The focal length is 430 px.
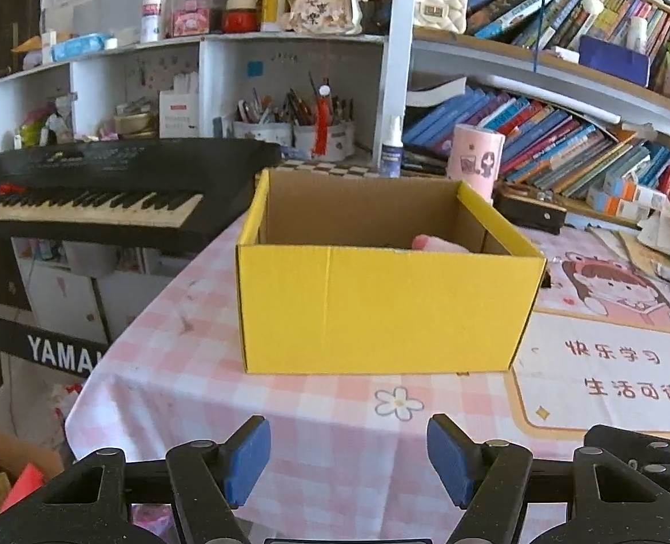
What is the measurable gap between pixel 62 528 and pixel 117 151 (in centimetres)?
95.3

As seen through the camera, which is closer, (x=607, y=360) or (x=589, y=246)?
(x=607, y=360)

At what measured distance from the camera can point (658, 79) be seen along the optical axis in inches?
26.14

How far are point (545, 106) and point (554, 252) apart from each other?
0.35 m

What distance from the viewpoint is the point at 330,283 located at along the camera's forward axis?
30.6cm

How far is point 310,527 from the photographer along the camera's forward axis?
377 mm

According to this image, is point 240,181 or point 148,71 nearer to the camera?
point 240,181

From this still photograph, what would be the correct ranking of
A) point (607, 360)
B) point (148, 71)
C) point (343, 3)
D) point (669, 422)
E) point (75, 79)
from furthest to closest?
point (148, 71), point (75, 79), point (343, 3), point (607, 360), point (669, 422)

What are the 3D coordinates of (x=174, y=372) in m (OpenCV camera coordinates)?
(-0.137, 0.083, 0.338)

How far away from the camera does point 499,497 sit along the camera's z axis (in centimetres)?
6.9

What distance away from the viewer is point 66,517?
0.187 feet

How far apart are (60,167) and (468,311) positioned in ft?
2.98

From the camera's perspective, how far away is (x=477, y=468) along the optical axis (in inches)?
3.67

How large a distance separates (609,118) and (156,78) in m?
1.16

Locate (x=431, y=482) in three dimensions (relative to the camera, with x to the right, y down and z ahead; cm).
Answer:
(7.9, 17.1, 31.2)

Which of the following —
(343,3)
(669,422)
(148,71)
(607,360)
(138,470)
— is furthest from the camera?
(148,71)

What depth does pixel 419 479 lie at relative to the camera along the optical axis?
31.3cm

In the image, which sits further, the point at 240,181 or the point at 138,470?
the point at 240,181

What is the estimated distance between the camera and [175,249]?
23.88 inches

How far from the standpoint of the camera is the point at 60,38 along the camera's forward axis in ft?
3.00

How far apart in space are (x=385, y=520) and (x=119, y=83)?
4.153ft

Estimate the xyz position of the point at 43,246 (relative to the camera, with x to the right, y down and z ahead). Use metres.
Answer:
(-0.924, -0.107, 1.126)

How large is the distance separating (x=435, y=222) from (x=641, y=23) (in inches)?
27.05
